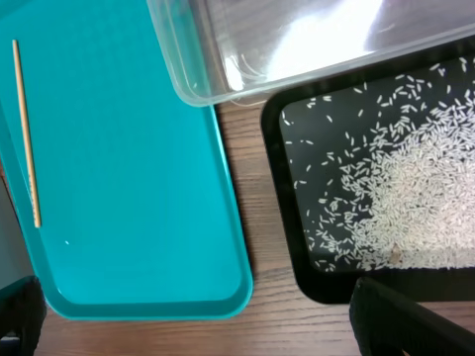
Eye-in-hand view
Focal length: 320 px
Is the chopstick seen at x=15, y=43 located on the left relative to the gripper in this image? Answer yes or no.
yes
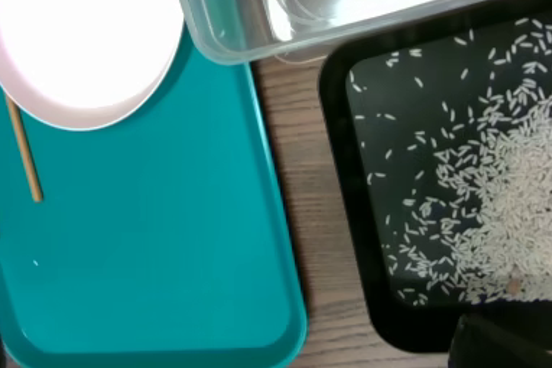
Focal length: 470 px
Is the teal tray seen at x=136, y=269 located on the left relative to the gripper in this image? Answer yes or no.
yes
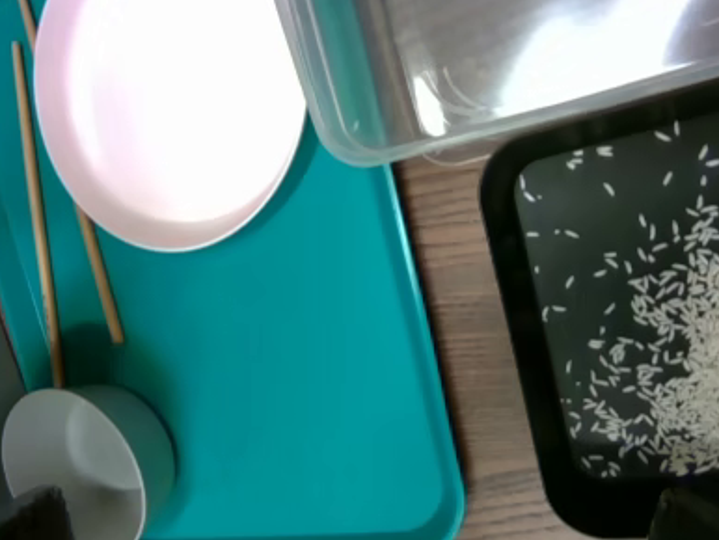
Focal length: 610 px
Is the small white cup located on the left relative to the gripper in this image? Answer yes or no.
yes
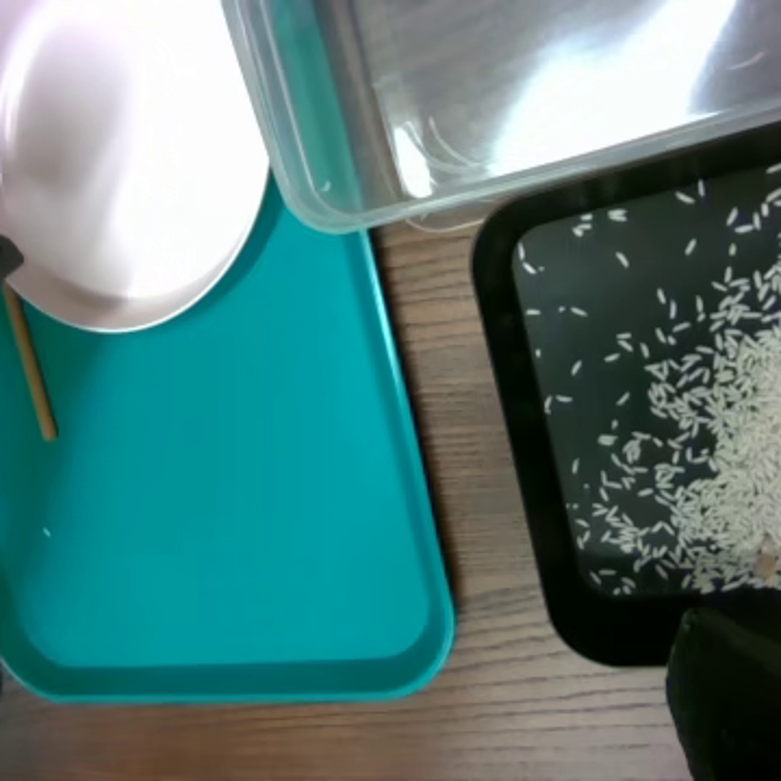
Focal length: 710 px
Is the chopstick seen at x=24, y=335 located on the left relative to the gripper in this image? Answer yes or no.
yes
